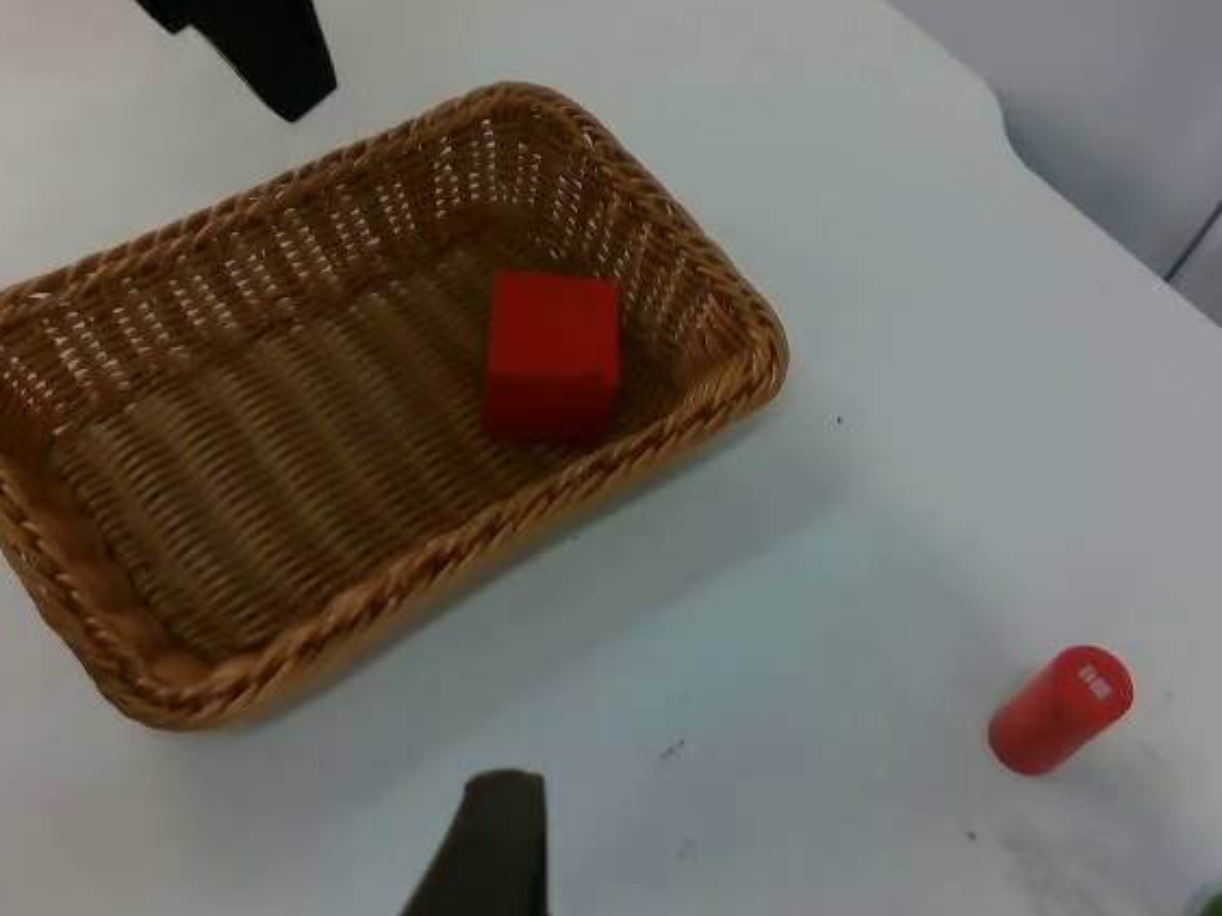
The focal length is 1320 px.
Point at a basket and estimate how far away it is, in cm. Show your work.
Pixel: (335, 402)
Opposite edges: (12, 565), (672, 198)
Size in the image = sqrt((672 - 12)**2 + (565 - 198)**2) = 755 px
Real size ~ 29.5 cm
Depth = focal length * real size / size in the image = 1320 * 29.5 / 755 = 51.6 cm
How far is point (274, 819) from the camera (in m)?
0.469
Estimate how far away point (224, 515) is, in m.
0.515
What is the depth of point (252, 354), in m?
0.555
